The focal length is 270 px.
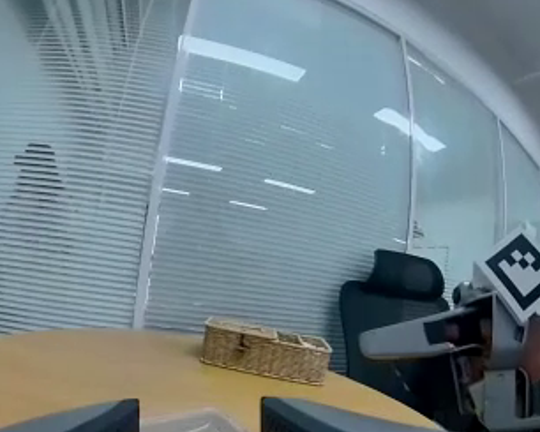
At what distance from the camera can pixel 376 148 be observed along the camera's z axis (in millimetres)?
1277

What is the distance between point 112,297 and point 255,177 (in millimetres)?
660

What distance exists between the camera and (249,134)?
3.347ft

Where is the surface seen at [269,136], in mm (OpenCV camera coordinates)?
(2, -308, 1052)

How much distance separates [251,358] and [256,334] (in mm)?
62

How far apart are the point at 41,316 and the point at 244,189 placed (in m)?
0.839

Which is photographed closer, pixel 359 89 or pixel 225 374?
pixel 225 374

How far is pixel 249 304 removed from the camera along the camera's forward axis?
92.3cm

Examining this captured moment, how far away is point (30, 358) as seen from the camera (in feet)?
1.127

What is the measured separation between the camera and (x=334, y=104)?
1212mm

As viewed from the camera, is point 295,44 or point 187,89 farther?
point 295,44

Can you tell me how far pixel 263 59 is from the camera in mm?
1104

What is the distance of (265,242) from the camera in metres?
0.984

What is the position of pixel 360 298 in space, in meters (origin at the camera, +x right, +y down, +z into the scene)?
(0.372, 0.318, 1.040)

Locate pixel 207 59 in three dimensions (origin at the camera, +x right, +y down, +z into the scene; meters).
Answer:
(-0.220, -0.631, 1.000)

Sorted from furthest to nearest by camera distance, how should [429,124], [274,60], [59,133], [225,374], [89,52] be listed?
1. [429,124]
2. [274,60]
3. [89,52]
4. [59,133]
5. [225,374]

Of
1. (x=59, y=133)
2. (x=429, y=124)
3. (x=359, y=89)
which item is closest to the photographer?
(x=59, y=133)

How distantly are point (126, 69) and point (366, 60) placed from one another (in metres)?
1.156

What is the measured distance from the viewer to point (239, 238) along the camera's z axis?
3.100 ft

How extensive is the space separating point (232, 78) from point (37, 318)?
1.135 m

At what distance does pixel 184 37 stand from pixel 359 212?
100.9 centimetres

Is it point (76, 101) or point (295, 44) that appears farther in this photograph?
point (295, 44)

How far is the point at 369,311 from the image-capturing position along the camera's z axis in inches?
40.23
